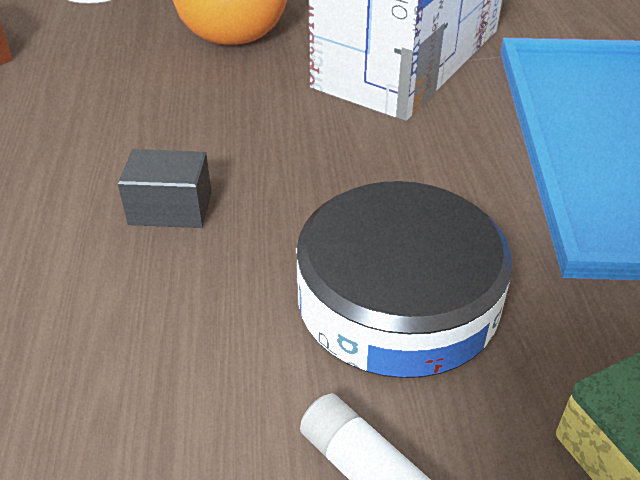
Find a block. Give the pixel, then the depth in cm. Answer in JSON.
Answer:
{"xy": [165, 188], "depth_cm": 32.8}

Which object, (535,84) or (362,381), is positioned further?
(535,84)

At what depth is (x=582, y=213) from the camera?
34.7 cm

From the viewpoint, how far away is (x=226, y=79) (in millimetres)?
442

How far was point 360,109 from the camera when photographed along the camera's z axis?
0.418m

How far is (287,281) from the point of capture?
1.047ft

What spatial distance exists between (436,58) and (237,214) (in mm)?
151

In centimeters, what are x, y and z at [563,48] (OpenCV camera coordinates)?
(15.2, -12.0, 45.4)

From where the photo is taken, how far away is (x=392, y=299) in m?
0.264

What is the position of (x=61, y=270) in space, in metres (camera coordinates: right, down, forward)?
(-0.115, 0.014, 0.324)

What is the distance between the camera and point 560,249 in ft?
1.065

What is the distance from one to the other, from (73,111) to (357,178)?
0.172 meters

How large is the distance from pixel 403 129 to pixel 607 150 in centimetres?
10.8

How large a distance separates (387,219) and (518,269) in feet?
0.232

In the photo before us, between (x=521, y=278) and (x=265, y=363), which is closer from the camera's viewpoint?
(x=265, y=363)

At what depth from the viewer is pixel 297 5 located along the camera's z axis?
20.24 inches

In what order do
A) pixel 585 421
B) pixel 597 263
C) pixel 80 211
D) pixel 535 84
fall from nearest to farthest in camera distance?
1. pixel 585 421
2. pixel 597 263
3. pixel 80 211
4. pixel 535 84

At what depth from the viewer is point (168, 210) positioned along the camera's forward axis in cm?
33.7
